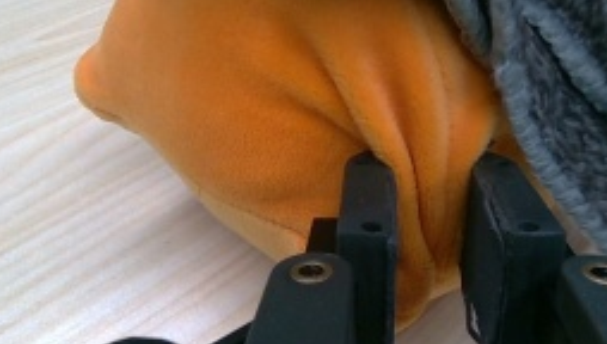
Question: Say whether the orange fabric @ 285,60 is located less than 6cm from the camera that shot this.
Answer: No

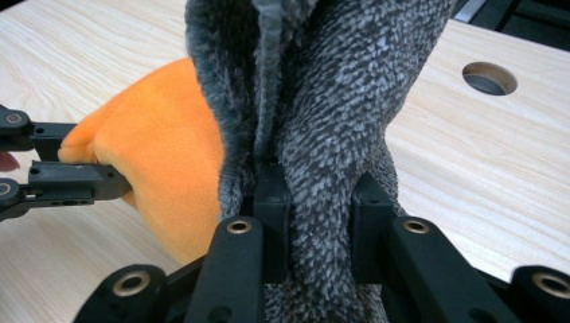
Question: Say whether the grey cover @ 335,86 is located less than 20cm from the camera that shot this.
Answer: Yes

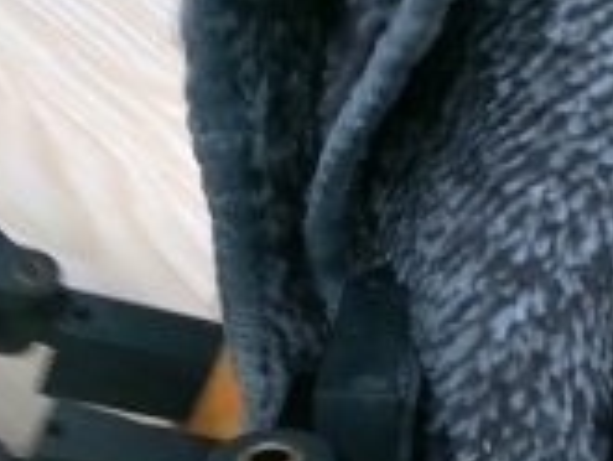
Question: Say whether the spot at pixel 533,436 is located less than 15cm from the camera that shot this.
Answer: Yes

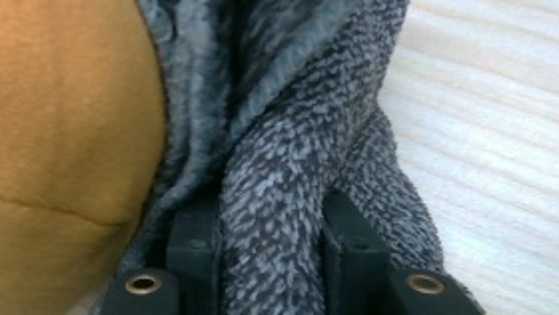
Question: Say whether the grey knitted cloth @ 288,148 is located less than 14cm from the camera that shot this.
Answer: Yes

